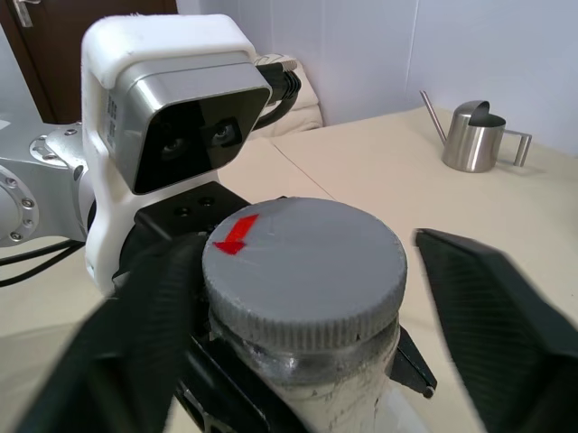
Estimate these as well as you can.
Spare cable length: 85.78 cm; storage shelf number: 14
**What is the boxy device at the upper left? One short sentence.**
It is a silver camera with a dark front, mounted on a robot arm.

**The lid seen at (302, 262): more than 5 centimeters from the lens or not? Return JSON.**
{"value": true}

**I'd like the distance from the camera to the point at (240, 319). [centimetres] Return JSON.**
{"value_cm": 7.3}

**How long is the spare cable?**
85.78 cm

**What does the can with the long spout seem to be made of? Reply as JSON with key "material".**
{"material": "metal"}

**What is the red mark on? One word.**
Lid

